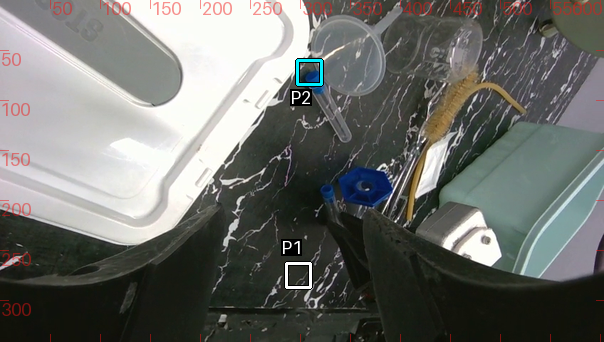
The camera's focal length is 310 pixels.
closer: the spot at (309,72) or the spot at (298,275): spot at (309,72)
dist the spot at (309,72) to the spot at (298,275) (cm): 23.4
